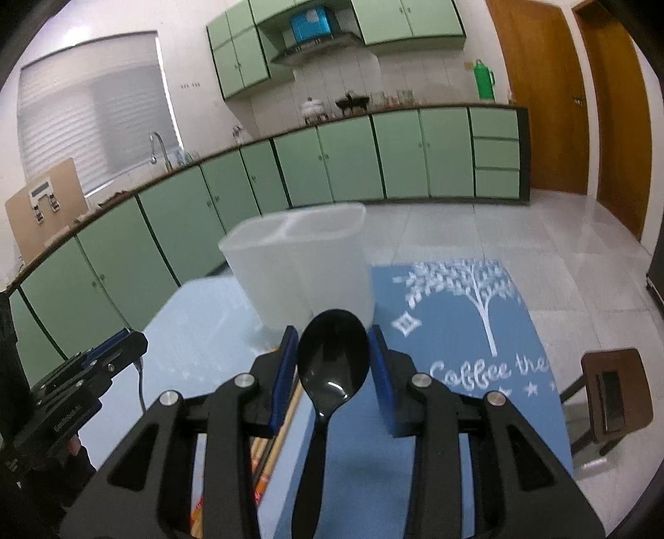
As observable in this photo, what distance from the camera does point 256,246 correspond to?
0.755ft

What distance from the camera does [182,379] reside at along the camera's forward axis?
10.11 inches

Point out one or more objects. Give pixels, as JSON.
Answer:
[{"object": "brown stool", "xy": [614, 394]}]

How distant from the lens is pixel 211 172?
1495 mm

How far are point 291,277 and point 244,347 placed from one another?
116mm

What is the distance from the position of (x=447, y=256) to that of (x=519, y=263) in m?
0.402

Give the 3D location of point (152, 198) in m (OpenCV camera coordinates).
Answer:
(-1.040, -0.420, 1.152)

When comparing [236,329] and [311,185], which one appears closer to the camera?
[236,329]

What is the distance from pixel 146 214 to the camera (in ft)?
3.726

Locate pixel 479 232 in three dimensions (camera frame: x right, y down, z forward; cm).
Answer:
(88.5, -23.3, 135.0)

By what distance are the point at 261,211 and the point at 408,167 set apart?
1232 mm

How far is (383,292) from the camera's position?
320mm

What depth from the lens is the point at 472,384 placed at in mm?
185

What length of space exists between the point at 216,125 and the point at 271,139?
0.659 m

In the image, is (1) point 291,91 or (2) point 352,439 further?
(1) point 291,91

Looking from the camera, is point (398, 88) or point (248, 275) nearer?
point (248, 275)

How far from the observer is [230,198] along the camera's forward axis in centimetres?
169.9

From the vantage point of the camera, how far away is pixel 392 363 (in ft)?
0.301
